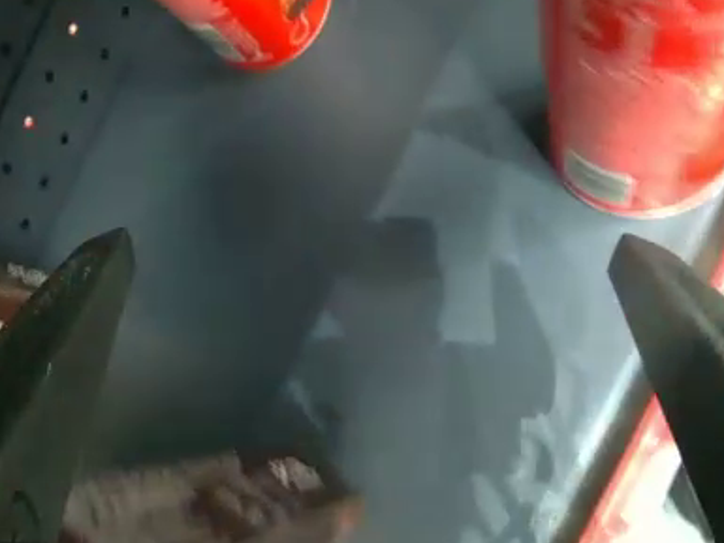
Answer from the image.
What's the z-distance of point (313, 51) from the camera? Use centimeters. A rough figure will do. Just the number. 29
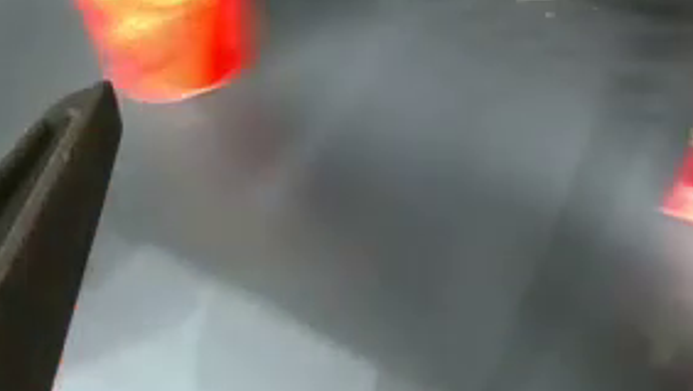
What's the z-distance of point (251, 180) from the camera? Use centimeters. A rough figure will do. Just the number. 37
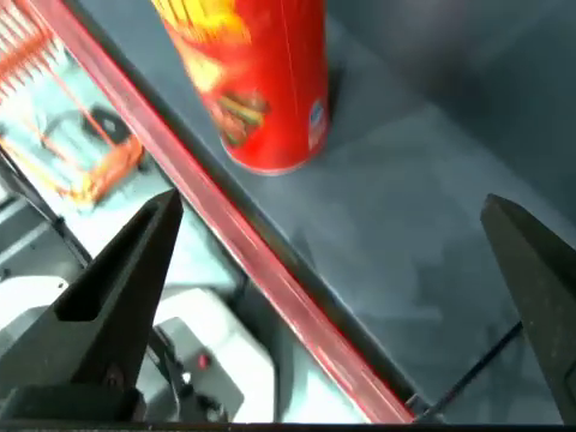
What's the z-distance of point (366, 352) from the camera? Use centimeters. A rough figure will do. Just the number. 20
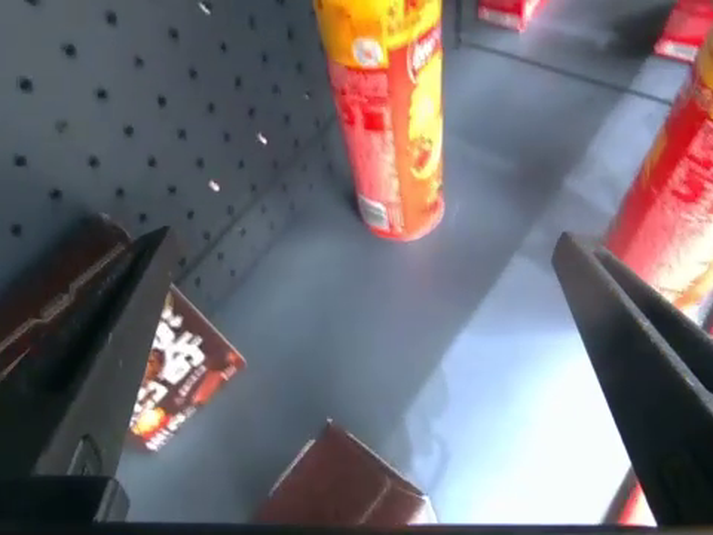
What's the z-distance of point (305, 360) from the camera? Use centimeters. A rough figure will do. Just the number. 35
